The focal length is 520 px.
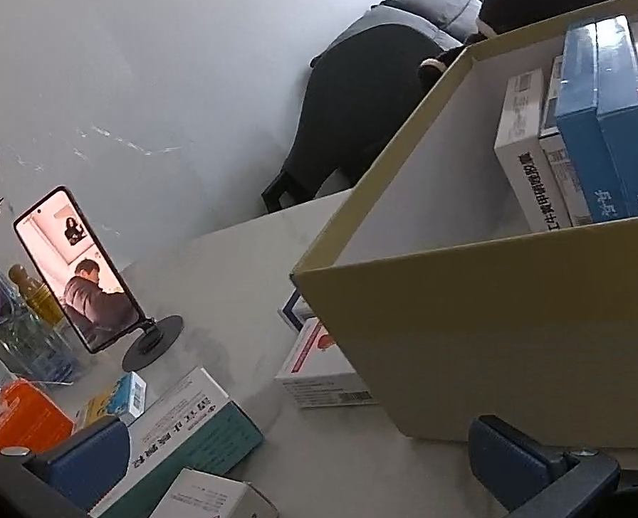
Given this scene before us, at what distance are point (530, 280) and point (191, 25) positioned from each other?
3.890ft

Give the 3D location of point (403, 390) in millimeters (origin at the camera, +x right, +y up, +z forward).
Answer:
(39, -60, 239)

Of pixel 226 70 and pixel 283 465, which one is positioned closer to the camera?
pixel 283 465

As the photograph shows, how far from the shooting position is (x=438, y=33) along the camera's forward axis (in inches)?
66.83

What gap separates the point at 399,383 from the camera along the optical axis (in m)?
0.236

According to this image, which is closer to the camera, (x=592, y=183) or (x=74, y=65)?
(x=592, y=183)

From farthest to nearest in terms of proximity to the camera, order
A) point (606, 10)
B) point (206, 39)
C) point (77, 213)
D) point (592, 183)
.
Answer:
1. point (206, 39)
2. point (77, 213)
3. point (606, 10)
4. point (592, 183)

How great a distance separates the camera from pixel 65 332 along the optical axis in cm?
65.2

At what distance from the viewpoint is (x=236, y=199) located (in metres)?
1.156

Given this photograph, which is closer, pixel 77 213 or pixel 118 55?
pixel 77 213

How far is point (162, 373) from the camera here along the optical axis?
49.1 cm

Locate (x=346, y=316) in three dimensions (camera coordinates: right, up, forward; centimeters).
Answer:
(1.2, -2.4, 22.2)

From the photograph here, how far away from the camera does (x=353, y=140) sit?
4.170ft

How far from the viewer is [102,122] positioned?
924 mm

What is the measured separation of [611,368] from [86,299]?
47.8 cm

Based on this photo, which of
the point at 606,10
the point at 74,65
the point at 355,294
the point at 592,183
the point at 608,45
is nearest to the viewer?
the point at 355,294

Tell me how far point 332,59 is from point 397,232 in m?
1.010

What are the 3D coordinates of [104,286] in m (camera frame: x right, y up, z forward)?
(-0.214, -0.025, 0.503)

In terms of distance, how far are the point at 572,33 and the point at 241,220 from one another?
2.986 feet

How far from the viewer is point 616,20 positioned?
30.3 cm

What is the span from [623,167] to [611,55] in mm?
89

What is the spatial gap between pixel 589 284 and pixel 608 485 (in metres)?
0.091

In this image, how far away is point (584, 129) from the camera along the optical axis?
0.227 meters
